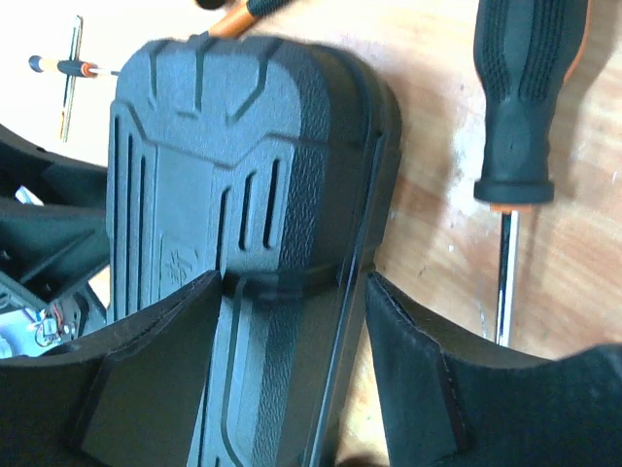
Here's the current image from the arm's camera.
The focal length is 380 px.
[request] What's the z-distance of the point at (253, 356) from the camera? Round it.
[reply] 14 centimeters
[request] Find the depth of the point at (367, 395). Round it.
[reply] 20 centimeters
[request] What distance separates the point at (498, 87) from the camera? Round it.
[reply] 12 centimeters
